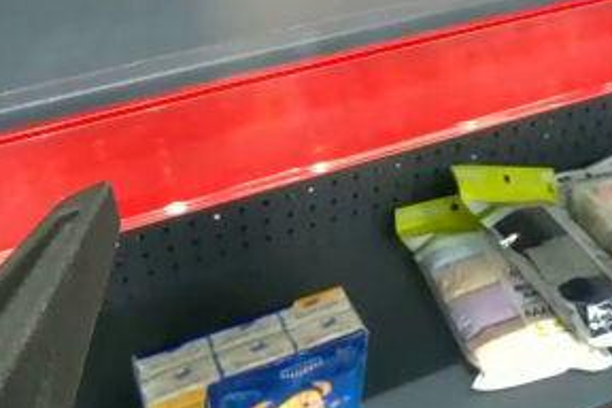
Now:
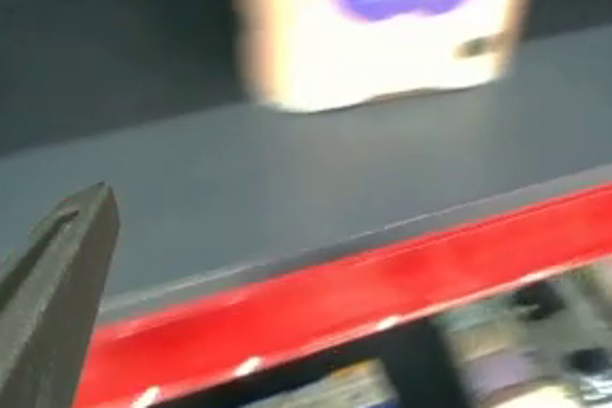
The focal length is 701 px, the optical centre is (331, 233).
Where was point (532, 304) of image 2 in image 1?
[524, 232]
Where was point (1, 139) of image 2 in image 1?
out of view
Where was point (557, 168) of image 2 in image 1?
out of view
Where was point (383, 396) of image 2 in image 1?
[360, 322]
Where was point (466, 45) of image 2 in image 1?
out of view
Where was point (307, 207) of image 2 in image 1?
[248, 16]
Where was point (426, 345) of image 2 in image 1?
[407, 285]
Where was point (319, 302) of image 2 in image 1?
[265, 127]
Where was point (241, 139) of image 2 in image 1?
out of view
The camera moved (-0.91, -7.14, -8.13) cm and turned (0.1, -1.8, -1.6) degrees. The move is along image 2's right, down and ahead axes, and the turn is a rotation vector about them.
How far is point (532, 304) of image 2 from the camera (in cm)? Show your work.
In image 1: (524, 232)
Lens distortion: small
Without the rotation = (524, 232) rotated by (-0.1, 1.8, 1.6) degrees = (548, 239)
Parallax in y = 239 - 304 = -65 px
Pixels from centre = 239 - 233 = 6 px
Depth = (focal length × move down - pixels from centre × move ahead) / parallax = (701 × (-7.14) - 6 × (-8.13)) / (-65) = (-5005.14 - (-48.78)) / (-65) = -4956.36 / (-65) = 76.3 cm
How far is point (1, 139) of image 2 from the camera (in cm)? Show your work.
In image 1: out of view, so can't triangulate
Depth by eye ≈ 40.4 cm
